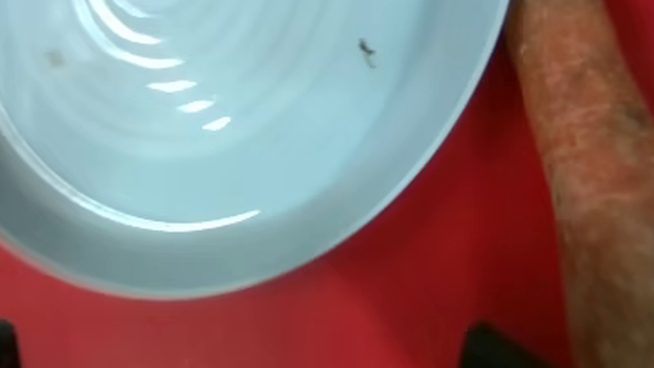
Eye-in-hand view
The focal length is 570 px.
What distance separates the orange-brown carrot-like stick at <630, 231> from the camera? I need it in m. Approximately 0.116 metres.
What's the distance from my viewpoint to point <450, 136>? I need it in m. I'd estimate 0.143 metres.
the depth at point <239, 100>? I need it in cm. Somewhere near 15.1 centimetres.
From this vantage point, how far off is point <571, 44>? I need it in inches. 4.7 inches, roughly.
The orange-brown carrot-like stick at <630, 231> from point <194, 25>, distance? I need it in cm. Around 11.2 centimetres, point to point.
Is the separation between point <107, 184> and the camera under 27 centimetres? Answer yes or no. yes
